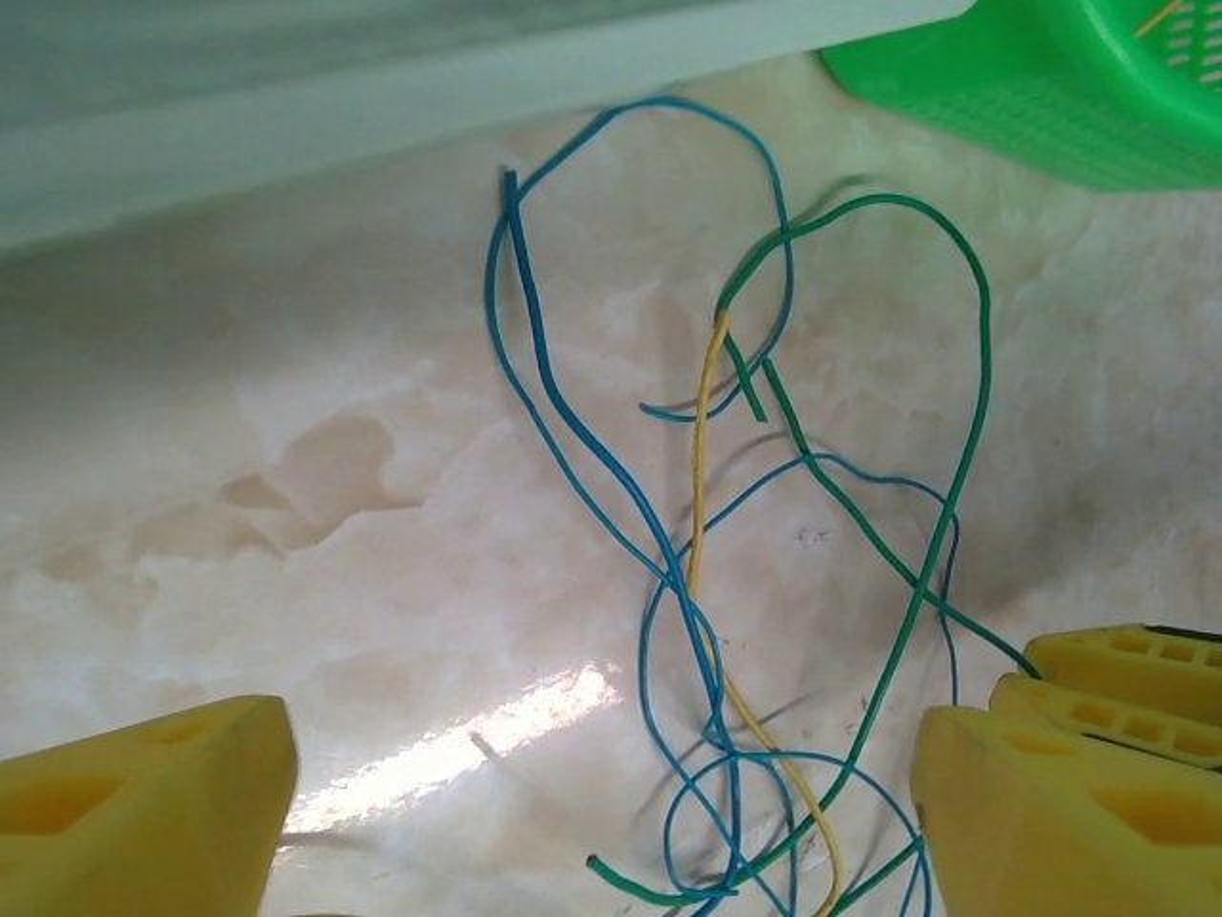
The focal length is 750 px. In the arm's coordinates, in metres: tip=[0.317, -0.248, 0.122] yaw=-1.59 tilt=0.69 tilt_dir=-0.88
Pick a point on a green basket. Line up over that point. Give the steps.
Green basket: at (1054, 85)
Where the gripper would land: (375, 592)
Offset right in the image ≈ 0.163 m
Offset up in the image ≈ 0.135 m
Image right, in the arm's axes = (cos(yaw), sin(yaw)) = (cos(-1.59), sin(-1.59)) = (-0.019, -1.000)
Image up, in the arm's axes = (-sin(yaw), cos(yaw)) = (1.000, -0.019)
Move = offset right * image right + offset up * image up = 0.163 * (-0.019, -1.000) + 0.135 * (1.000, -0.019) = (0.132, -0.166) m
Goal = tip + move = (0.317, -0.248) + (0.132, -0.166) = (0.449, -0.414) m
Length of the move = sqrt(0.132^2 + (-0.166)^2) = 0.212 m
Lined up already (within 0.02 m)? 0.212 >= 0.02, so no
